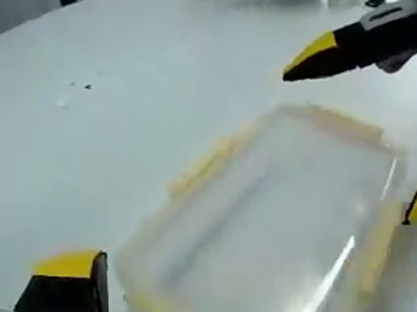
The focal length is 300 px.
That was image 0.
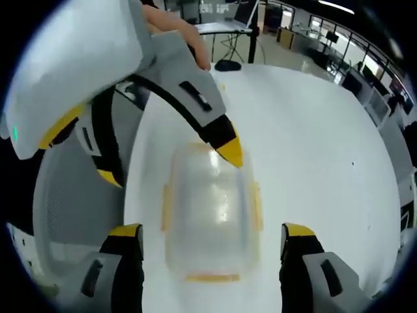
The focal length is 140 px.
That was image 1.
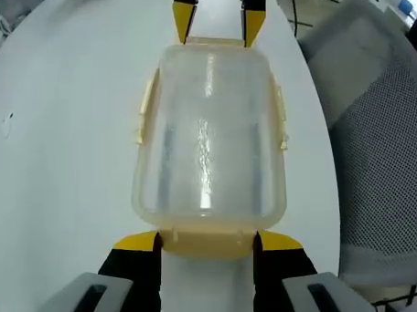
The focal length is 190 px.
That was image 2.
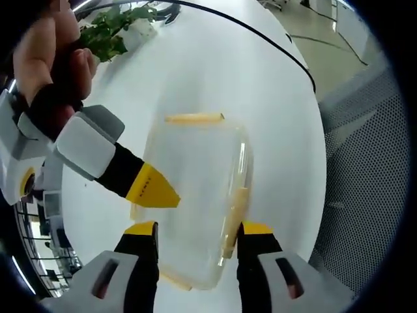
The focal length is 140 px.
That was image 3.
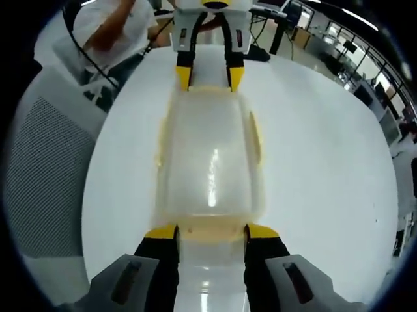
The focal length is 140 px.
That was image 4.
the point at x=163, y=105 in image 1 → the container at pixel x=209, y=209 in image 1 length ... 0.292 m
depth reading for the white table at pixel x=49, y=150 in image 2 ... 0.227 m
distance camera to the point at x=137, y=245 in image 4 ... 0.115 m
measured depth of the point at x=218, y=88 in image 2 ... 0.204 m
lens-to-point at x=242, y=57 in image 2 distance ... 0.205 m
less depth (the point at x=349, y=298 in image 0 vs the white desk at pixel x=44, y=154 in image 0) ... the point at x=349, y=298 in image 0
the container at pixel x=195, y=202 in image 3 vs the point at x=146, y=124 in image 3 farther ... the point at x=146, y=124 in image 3
